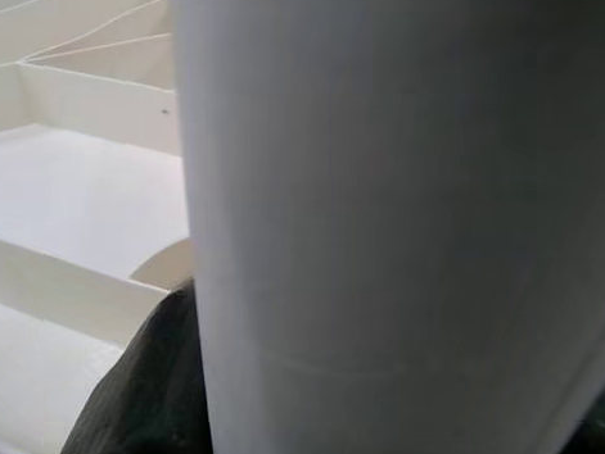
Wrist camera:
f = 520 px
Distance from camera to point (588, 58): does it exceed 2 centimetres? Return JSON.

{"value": true}

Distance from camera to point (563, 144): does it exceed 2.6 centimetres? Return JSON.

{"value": true}

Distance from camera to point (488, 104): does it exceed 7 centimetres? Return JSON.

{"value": false}

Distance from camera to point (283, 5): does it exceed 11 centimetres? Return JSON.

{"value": false}

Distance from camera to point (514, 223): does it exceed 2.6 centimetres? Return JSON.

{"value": true}

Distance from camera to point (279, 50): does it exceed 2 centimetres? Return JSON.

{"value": true}

